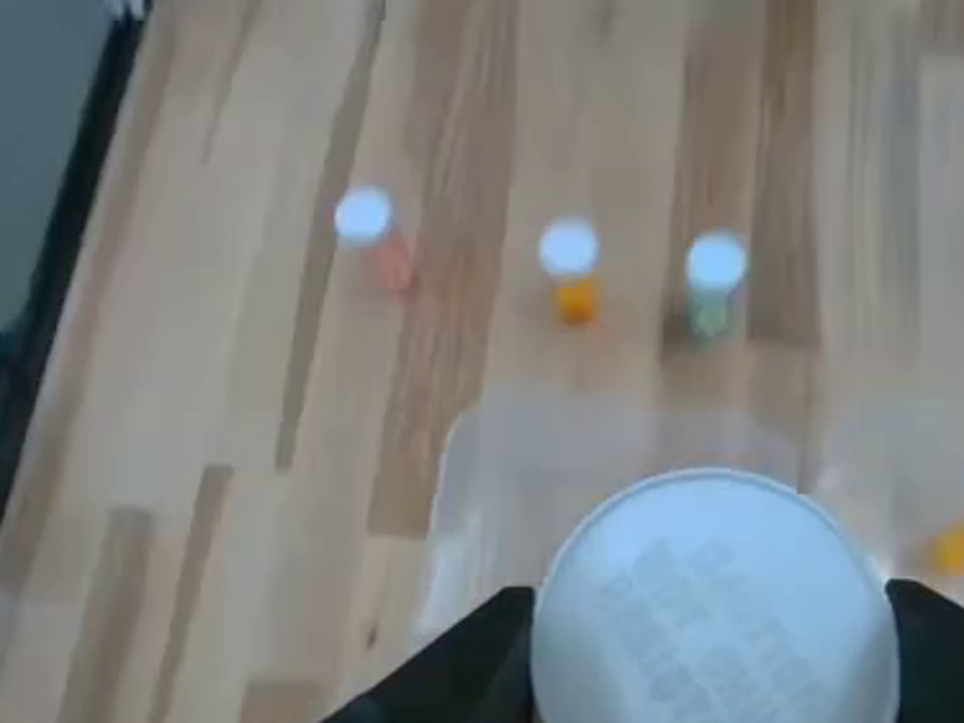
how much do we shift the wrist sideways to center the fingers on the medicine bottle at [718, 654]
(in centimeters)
Right 0.3 cm
